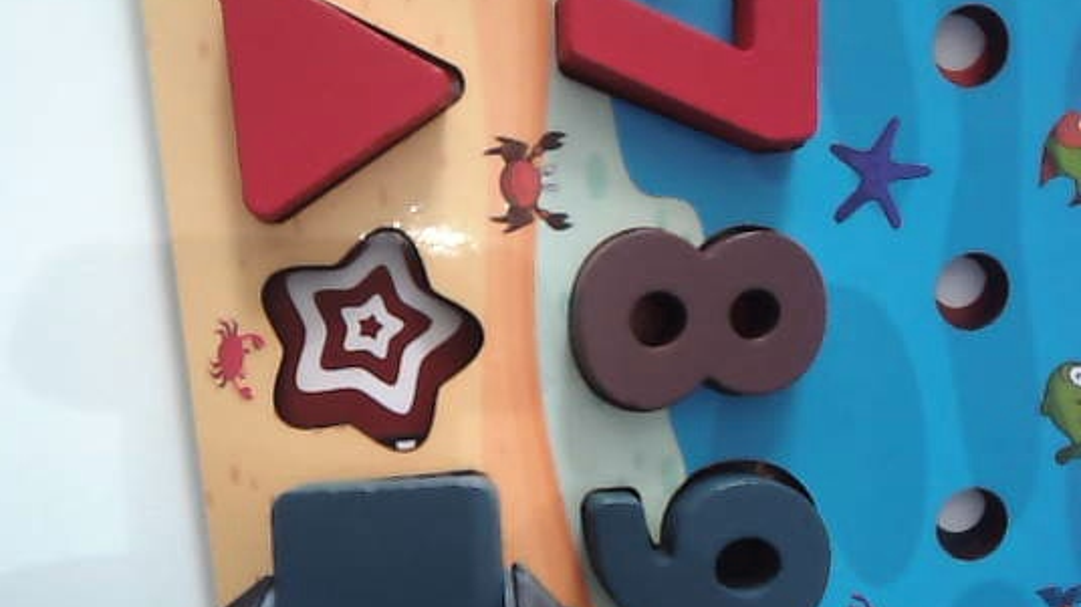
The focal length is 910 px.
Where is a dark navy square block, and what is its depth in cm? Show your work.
Pixel: (388, 567)
Edges: (277, 598), (502, 591)
Apparent size = sqrt((502 - 277)**2 + (598 - 591)**2) = 225 px
Actual size ~ 3.0 cm
Distance from the camera = focal length * actual size / apparent size = 910 * 3.0 / 225 = 12.1 cm
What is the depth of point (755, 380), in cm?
13.7
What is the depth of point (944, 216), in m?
0.142
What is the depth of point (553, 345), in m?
0.141
